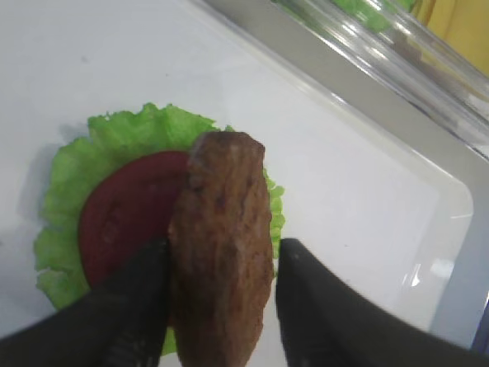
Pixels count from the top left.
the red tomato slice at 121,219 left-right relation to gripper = left
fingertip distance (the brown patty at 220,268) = 1.2 centimeters
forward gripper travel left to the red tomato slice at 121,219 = 5.6 centimeters
